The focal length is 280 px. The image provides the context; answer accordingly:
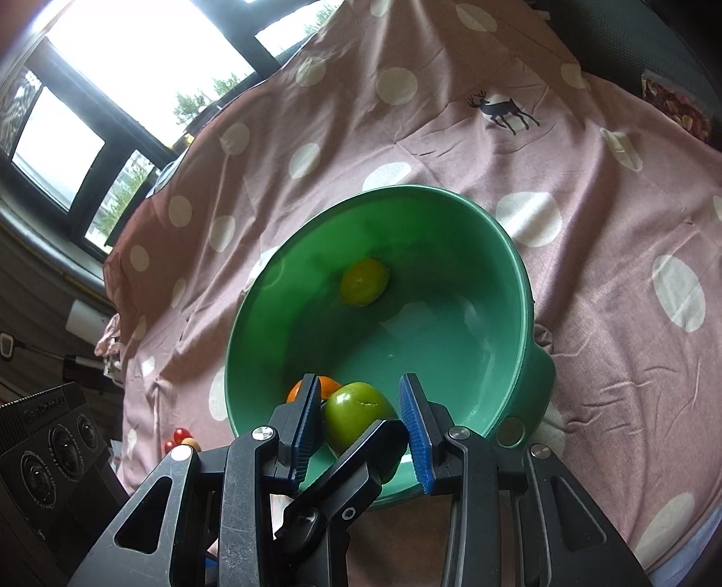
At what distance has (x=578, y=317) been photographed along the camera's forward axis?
0.15 metres

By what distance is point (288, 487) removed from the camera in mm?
64

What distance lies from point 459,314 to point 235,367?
0.17m

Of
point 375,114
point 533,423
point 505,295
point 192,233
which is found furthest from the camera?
point 192,233

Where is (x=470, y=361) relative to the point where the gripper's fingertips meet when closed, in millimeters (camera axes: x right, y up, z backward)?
(71, 3, -41)

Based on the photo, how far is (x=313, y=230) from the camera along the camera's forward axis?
8.53 inches

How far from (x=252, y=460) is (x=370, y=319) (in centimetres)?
17.7

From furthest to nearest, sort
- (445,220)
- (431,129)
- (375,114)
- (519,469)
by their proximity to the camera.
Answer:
(375,114) → (431,129) → (445,220) → (519,469)

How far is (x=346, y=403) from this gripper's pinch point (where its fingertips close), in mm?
22

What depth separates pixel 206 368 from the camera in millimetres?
337

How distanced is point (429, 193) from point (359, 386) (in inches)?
4.81

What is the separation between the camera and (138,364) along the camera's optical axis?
0.50 m

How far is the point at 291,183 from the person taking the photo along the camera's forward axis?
0.41m

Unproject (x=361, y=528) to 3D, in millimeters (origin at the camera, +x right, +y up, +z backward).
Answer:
(1, -151, -150)

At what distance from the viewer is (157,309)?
0.55 m

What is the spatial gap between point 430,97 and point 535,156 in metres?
0.18

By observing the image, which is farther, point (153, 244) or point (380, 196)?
point (153, 244)

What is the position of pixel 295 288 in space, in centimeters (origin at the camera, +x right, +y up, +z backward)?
(-5.6, 1.8, -23.7)

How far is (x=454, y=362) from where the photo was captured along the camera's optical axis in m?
0.18

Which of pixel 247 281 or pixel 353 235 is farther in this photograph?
pixel 247 281

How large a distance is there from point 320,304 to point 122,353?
694 millimetres

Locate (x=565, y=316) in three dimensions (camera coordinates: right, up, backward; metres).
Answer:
(0.141, -0.004, -0.153)

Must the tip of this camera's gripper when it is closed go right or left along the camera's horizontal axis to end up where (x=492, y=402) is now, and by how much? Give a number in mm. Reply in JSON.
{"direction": "right", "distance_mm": 73}

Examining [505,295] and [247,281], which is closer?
[505,295]

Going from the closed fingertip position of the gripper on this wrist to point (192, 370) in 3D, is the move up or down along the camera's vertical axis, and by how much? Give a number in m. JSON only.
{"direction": "down", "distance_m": 0.051}

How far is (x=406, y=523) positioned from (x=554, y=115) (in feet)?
1.49

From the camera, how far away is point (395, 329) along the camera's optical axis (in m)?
0.22
